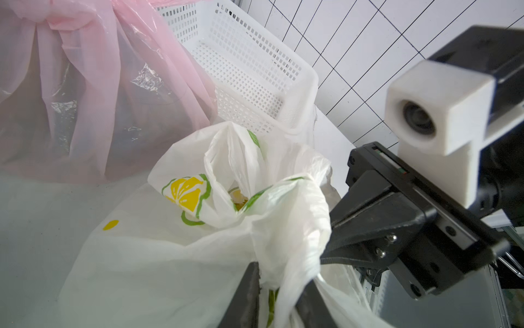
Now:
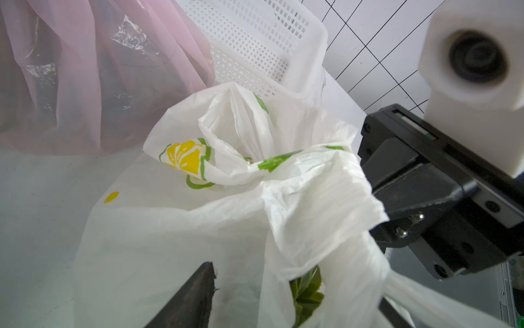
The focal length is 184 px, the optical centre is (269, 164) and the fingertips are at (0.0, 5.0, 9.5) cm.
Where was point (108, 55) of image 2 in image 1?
[125, 95]
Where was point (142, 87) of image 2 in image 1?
[151, 122]
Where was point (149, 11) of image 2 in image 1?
[167, 60]
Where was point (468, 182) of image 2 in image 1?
[429, 210]
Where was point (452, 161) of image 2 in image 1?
[418, 191]
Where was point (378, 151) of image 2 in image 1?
[359, 180]
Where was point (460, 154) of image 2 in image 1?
[425, 186]
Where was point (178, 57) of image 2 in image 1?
[187, 97]
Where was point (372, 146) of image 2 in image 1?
[356, 175]
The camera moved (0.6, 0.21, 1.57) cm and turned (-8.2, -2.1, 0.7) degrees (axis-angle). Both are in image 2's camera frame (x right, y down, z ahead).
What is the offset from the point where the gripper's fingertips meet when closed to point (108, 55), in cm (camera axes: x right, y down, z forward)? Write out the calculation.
Same point in image 1: (125, 95)
Lens distortion: small
Corrected for the turn = (125, 95) rotated by (8.2, 2.1, -0.7) degrees = (126, 67)
Parallax in x = 126 - 108 = 18 px
Pixels from centre = 126 - 269 = -143 px
Depth = (focal length * move right - pixels from centre * move ahead) / parallax = (184 * 0.6 - (-143) * 1.57) / 18 = (110.4 - (-224.51)) / 18 = 334.91 / 18 = 18.6 cm
Right of the camera ≈ -16.4 cm
Down from the camera ≈ -10.3 cm
From the fingertips = (right, down, depth) - fingertips = (-16.4, -10.3, 18.6) - (0.0, 5.0, 9.5) = (-16.4, -15.3, 9.1) cm
Between the fingers? no
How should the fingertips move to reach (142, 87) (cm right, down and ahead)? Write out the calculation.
Same point in image 1: (151, 122)
Lens distortion: small
Corrected for the turn = (151, 122) rotated by (8.2, 2.1, -0.7) degrees = (155, 96)
Parallax in x = 155 - 142 = 13 px
Pixels from centre = 155 - 269 = -114 px
Depth = (focal length * move right - pixels from centre * move ahead) / parallax = (184 * 0.6 - (-114) * 1.57) / 13 = (110.4 - (-178.98)) / 13 = 289.38 / 13 = 22.3 cm
Right of the camera ≈ -15.6 cm
Down from the camera ≈ -8.7 cm
From the fingertips = (right, down, depth) - fingertips = (-15.6, -8.7, 22.3) - (0.0, 5.0, 9.5) = (-15.6, -13.7, 12.8) cm
Between the fingers? no
